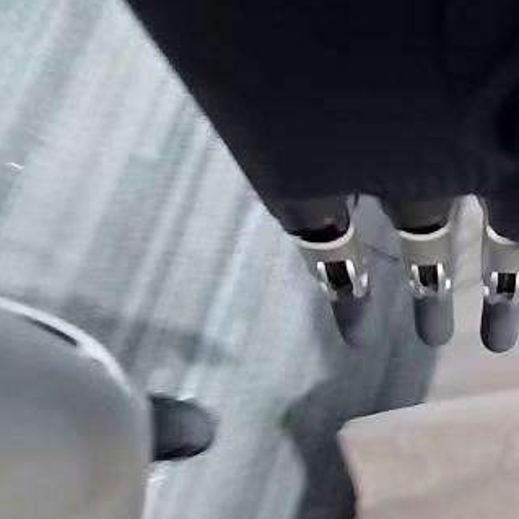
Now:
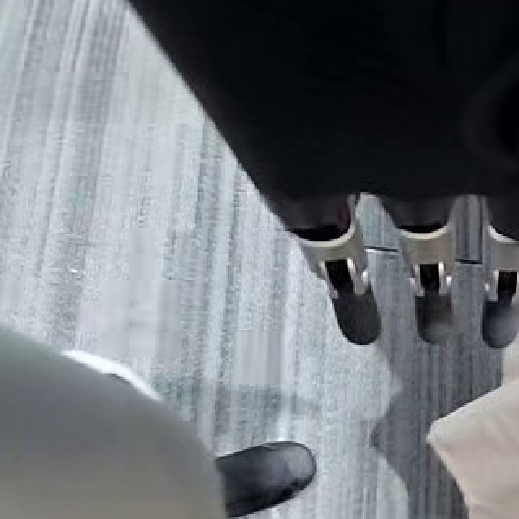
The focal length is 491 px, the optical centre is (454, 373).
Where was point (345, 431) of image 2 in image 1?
[257, 405]
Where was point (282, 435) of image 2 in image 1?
[188, 392]
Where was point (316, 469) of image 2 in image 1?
[215, 436]
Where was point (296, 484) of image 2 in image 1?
[190, 447]
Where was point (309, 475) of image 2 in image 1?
[206, 441]
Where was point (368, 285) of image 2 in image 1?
on the gripper
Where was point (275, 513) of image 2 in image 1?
[157, 470]
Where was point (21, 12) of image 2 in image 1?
out of view
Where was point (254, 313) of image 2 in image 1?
[196, 262]
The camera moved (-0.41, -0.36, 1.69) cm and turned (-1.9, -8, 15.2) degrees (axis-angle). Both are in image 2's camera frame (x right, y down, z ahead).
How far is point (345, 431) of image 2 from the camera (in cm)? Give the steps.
In image 1: (257, 405)
Lens distortion: small
Without the rotation = (257, 405) rotated by (1.9, 8, -15.2) degrees = (345, 427)
Disparity in y = 427 − 431 = -4 px, too small to triangulate
Estimated depth ≈ 57.9 cm
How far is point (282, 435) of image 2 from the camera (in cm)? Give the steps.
In image 1: (188, 392)
Lens distortion: small
Without the rotation = (188, 392) rotated by (1.9, 8, -15.2) degrees = (282, 431)
Disparity in y = 431 − 435 = -4 px, too small to triangulate
Estimated depth ≈ 56.3 cm
